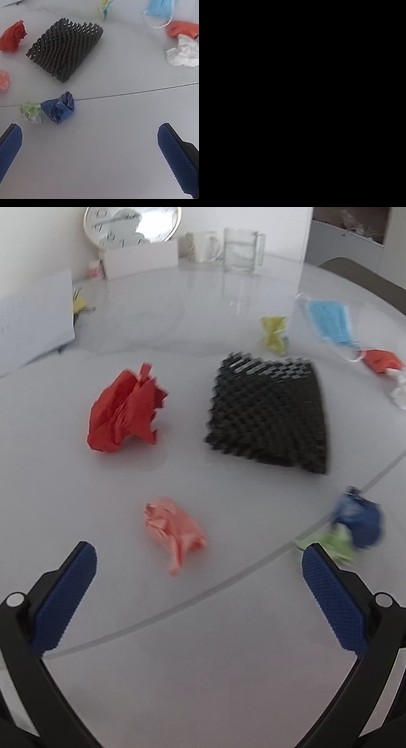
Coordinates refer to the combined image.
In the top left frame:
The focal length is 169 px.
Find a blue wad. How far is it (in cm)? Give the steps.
Location: (58, 108)
Edge pixels: (45, 115), (74, 102)
Apparent size = √((74 - 45)² + (115 - 102)²) = 32 px
Real size ≈ 4.7 cm
Depth = focal length × real size / apparent size = 169 × 4.7 / 32 = 24.8 cm
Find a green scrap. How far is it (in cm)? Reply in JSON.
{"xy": [31, 111], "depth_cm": 23.5}
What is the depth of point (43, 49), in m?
0.307
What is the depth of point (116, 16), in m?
0.368
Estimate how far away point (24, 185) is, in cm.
19.6
